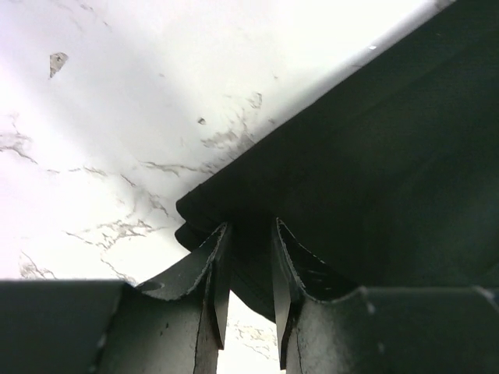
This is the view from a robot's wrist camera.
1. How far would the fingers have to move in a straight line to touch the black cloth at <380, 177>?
2.6 inches
